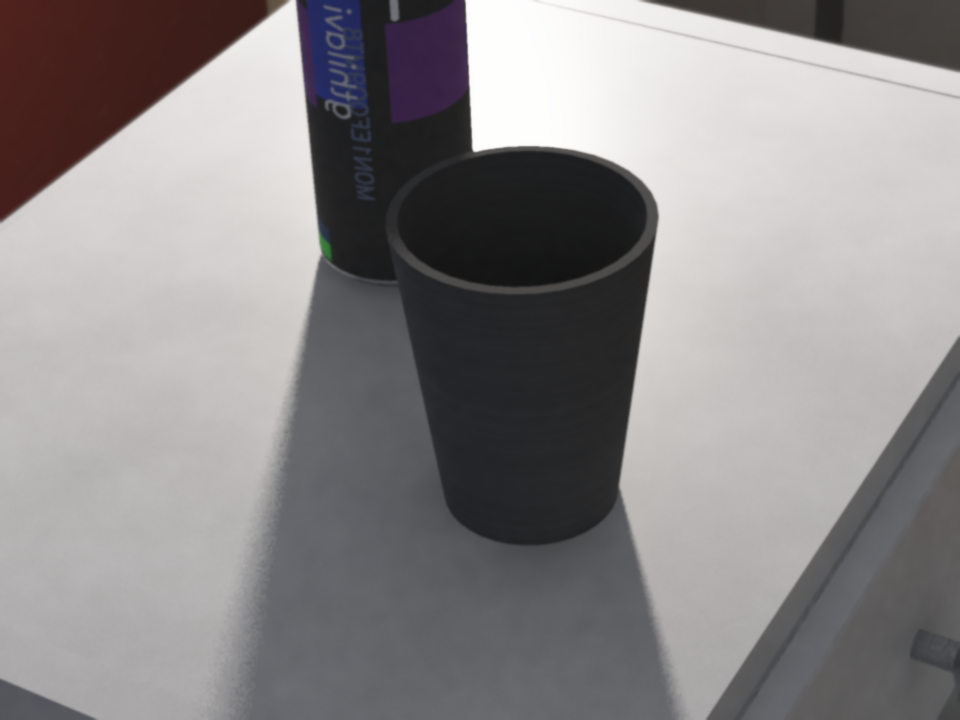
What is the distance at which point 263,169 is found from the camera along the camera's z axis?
0.794m

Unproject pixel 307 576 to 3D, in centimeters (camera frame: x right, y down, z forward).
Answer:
(-4.8, 6.0, 62.0)

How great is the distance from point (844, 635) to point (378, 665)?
133 mm

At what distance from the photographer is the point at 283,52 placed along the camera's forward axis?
863 millimetres

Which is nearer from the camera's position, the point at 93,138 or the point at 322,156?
the point at 322,156

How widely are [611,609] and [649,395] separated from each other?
0.314 ft

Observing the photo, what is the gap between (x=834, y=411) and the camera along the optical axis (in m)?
0.670

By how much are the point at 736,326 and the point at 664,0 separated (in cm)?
114.4

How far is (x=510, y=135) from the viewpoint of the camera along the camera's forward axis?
80.6 centimetres

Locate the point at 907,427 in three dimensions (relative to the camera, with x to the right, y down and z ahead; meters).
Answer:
(0.129, 0.020, 0.672)

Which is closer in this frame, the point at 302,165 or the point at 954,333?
the point at 954,333

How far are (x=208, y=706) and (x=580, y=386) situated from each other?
0.128 metres

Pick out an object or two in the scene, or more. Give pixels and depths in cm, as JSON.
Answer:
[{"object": "cup", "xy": [525, 350], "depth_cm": 57.5}]

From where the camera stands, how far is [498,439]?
23.59 inches

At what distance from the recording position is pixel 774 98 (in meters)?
0.820

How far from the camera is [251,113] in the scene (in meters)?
0.826

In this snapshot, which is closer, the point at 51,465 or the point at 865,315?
the point at 51,465

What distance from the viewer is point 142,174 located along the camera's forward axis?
79.5 cm
